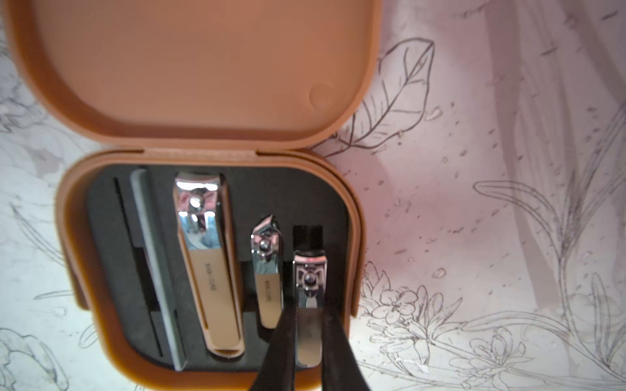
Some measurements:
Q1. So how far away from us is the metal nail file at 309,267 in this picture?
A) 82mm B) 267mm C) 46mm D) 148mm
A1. A

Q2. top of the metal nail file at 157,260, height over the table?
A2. 16mm

